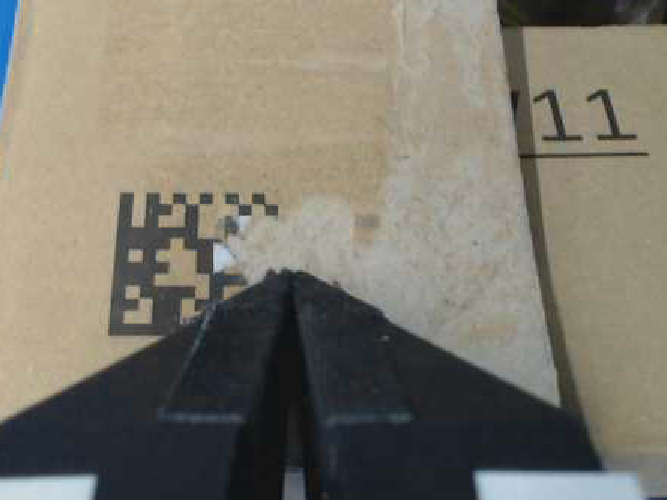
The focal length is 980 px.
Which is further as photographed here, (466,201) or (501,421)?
(466,201)

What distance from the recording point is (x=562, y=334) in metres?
0.178

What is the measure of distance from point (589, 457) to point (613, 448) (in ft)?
0.277

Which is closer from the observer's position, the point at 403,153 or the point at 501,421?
the point at 501,421

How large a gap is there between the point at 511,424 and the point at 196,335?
0.046 meters

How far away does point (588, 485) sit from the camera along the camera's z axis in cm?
8.3

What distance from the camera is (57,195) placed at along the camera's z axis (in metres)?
0.179

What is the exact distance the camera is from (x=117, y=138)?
0.606 feet

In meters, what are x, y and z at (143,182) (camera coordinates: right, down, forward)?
(-0.035, -0.013, 0.181)

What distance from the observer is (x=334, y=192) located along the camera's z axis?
0.597 feet

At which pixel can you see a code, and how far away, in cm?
(167, 268), 17.3 cm

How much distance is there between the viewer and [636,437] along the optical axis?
6.64 inches

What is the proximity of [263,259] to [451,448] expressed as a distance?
8.9 centimetres

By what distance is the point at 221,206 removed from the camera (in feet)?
0.589

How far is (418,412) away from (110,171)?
0.332ft

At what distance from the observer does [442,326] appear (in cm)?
17.0

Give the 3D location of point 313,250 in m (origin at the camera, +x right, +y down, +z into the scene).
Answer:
(-0.004, 0.000, 0.176)
